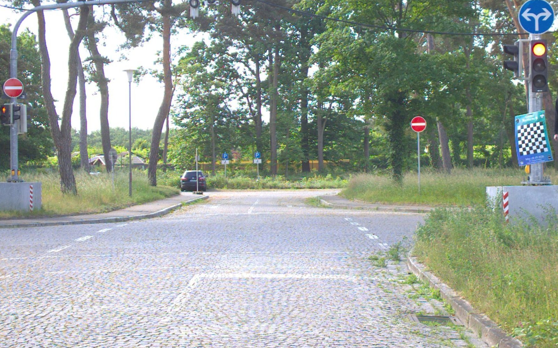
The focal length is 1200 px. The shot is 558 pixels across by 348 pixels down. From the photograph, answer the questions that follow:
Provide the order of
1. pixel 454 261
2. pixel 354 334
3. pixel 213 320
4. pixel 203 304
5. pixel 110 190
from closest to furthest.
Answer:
pixel 354 334, pixel 213 320, pixel 203 304, pixel 454 261, pixel 110 190

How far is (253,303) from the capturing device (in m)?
13.3

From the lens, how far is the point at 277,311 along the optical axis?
1259 centimetres

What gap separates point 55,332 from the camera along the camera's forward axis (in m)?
11.1

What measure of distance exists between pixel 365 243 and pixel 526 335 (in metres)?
13.9

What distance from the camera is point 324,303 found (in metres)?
13.4

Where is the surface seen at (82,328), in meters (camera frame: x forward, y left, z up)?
(11.21, 1.84, -1.44)

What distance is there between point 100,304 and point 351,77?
38.2m

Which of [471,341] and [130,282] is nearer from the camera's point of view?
[471,341]

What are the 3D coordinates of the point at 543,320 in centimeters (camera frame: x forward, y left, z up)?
(1043, -231, -127)

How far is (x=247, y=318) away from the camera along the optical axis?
1188cm

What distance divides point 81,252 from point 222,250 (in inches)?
102

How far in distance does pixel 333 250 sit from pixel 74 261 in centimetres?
469

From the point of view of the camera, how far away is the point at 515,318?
11.5 metres

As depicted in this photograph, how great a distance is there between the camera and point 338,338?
10683mm

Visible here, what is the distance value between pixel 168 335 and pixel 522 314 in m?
3.27

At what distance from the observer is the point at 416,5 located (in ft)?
163

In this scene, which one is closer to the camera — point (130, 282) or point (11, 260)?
point (130, 282)

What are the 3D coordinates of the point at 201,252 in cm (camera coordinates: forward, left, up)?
(2115, 137, -139)

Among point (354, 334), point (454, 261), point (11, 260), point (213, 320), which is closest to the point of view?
point (354, 334)

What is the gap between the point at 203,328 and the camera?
11.1 metres

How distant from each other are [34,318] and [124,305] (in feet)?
4.15

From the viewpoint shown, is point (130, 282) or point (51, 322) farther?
point (130, 282)
